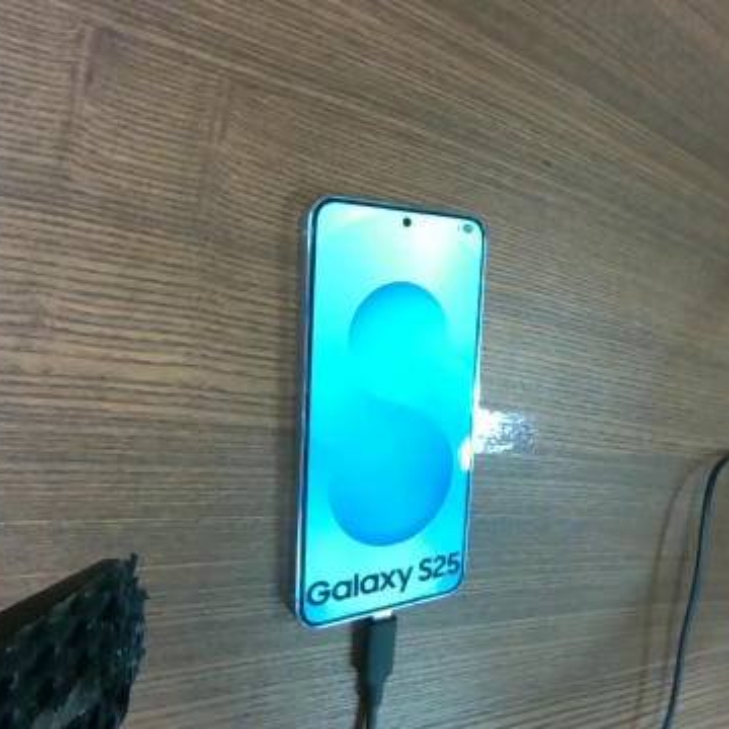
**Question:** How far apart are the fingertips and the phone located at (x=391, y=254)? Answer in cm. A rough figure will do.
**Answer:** About 15 cm

